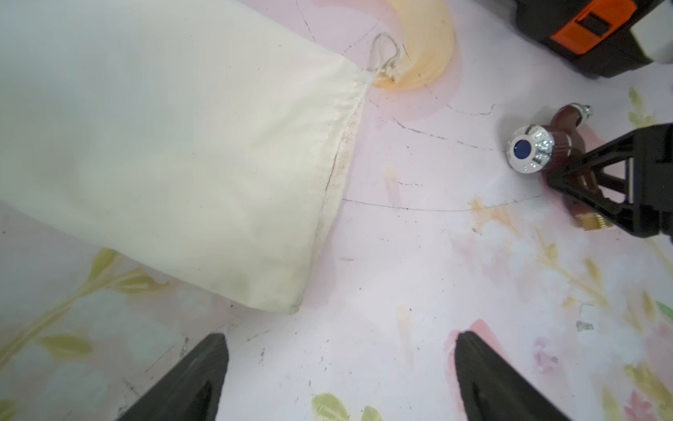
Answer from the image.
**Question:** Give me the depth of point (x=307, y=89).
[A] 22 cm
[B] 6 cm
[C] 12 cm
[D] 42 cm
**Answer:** [A] 22 cm

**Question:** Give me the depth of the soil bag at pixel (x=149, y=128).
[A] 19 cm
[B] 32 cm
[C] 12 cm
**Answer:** [A] 19 cm

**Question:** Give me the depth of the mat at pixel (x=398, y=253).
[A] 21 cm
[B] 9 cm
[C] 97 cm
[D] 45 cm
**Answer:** [A] 21 cm

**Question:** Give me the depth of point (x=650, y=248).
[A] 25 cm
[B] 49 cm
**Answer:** [A] 25 cm

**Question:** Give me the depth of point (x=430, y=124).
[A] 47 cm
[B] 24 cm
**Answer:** [B] 24 cm

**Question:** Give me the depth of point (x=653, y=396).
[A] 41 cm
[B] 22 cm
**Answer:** [B] 22 cm

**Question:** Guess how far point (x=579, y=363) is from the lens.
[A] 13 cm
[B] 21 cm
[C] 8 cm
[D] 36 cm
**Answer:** [B] 21 cm

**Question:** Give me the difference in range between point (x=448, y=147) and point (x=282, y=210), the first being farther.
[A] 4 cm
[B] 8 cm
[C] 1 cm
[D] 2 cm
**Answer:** [A] 4 cm

